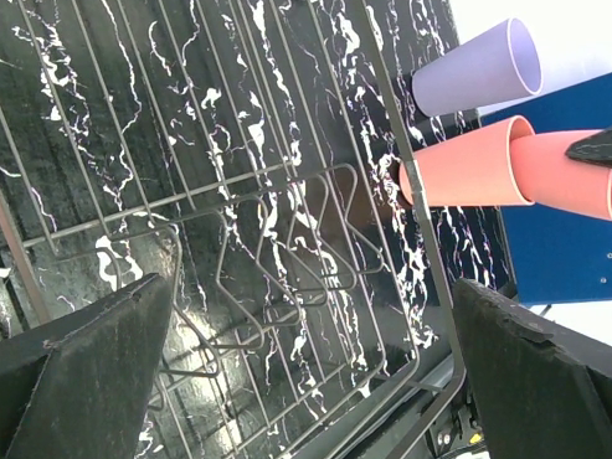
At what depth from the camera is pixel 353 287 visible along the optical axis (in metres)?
0.446

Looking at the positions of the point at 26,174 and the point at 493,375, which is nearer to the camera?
the point at 493,375

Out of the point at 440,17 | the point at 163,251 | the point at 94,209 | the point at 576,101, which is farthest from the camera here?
the point at 440,17

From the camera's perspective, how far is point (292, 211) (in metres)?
0.416

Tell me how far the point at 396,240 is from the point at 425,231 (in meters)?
0.161

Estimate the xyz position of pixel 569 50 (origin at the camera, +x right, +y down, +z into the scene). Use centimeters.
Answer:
(37.9, -25.8, 67.7)

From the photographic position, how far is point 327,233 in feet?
1.452

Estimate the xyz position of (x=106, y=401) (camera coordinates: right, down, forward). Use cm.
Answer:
(-4.2, 3.6, 10.4)

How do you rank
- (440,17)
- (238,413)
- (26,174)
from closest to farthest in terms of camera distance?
(26,174) → (238,413) → (440,17)

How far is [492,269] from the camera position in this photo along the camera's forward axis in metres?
0.660

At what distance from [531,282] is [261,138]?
482 millimetres

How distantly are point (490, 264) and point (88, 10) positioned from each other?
55.9 centimetres

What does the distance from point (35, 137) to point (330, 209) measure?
248 mm

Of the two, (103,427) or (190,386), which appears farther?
(190,386)

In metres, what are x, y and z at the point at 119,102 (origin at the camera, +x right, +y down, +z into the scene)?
(-0.123, -0.084, 0.321)

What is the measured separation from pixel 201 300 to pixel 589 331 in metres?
0.675

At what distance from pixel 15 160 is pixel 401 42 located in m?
0.455

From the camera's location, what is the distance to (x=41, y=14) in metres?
0.294

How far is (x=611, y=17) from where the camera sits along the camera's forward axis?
63.5 centimetres

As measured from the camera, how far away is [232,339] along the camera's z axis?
35.6 centimetres

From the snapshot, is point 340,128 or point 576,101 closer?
point 340,128

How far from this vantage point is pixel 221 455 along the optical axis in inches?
13.29

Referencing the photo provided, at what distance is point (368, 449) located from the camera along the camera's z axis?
43.7 cm
